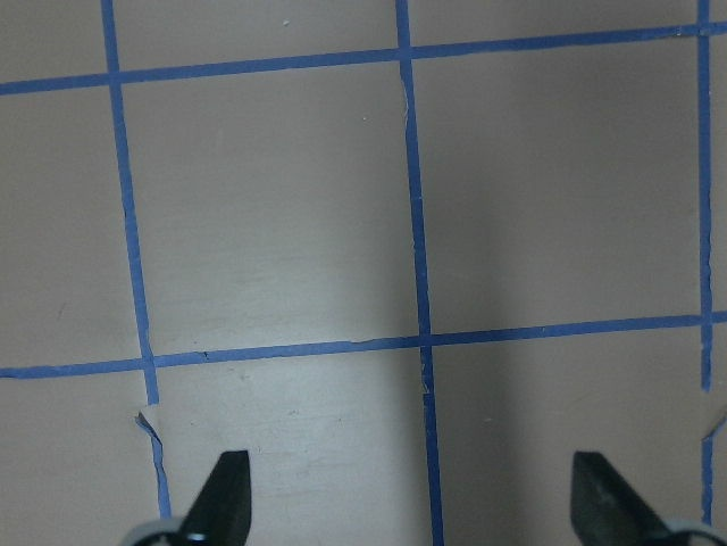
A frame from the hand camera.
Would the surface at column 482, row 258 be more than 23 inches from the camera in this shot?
No
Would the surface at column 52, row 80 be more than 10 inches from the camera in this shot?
Yes
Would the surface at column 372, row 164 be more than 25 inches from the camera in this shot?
No
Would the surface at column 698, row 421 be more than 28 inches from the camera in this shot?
No
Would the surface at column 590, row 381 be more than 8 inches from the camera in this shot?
Yes
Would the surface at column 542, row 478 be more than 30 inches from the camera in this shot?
No
